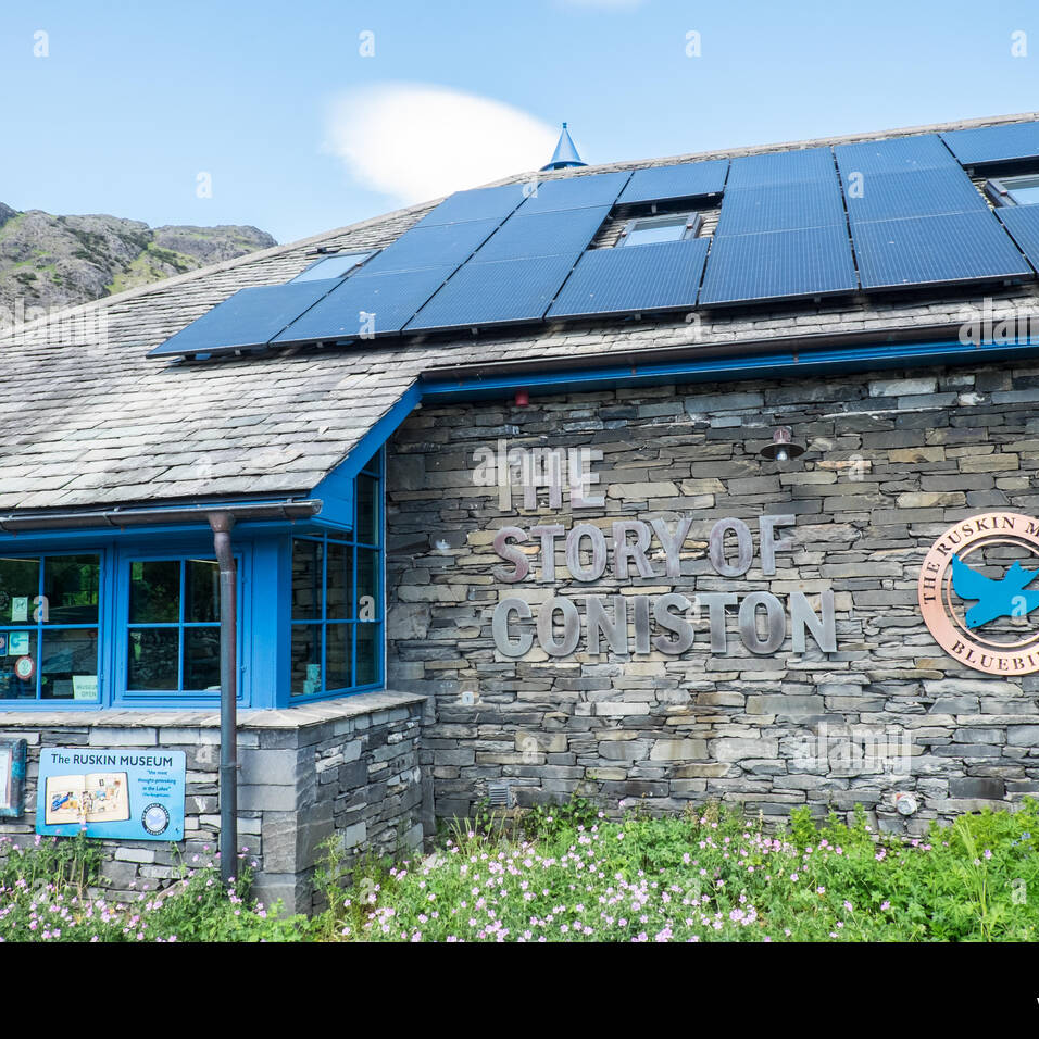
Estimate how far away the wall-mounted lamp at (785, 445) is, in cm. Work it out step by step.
Endpoints: (760, 451), (805, 451)
Physical size ≈ 34.7 cm
Size in pixels = 805 − 760 = 45 px
Focal length ≈ 830 px
Depth = focal length × physical size / size in pixels = 830 × 34.7 / 45 = 640.0 cm
